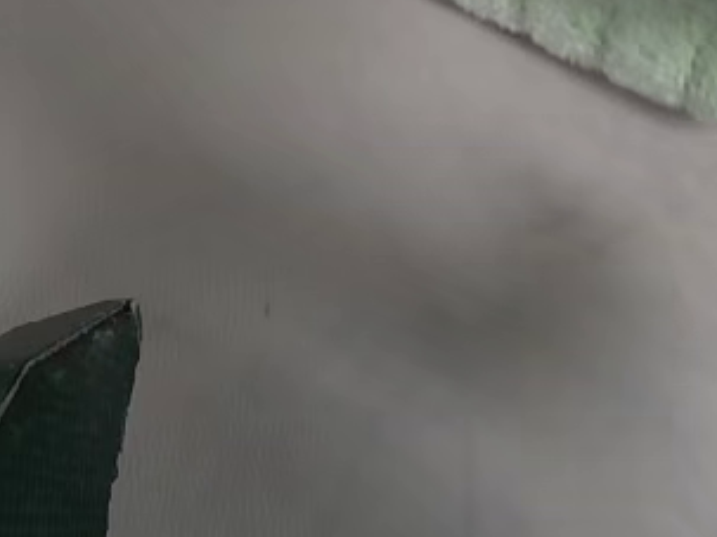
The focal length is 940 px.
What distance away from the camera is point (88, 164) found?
4.77 inches

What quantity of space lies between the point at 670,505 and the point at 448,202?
0.162ft

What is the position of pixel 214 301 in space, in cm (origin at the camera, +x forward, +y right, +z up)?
(11.8, -1.8, -0.4)

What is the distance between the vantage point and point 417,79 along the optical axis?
13.6cm

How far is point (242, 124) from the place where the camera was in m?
0.128

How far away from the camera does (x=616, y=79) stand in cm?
13.7

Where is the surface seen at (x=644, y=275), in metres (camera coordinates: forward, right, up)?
(0.132, 0.041, -0.001)

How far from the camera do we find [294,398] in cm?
11.6

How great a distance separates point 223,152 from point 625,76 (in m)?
0.059

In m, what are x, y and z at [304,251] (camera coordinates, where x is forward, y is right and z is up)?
(0.124, -0.007, 0.002)

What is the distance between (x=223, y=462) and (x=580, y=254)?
0.188 ft

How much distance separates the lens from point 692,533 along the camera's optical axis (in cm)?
12.0

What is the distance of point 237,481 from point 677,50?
82 millimetres

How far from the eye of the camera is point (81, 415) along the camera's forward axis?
85 mm

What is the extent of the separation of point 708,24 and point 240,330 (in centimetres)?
7.3

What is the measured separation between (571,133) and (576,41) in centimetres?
1.3

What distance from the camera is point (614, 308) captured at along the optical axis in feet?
0.426

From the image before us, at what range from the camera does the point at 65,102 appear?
0.123 m
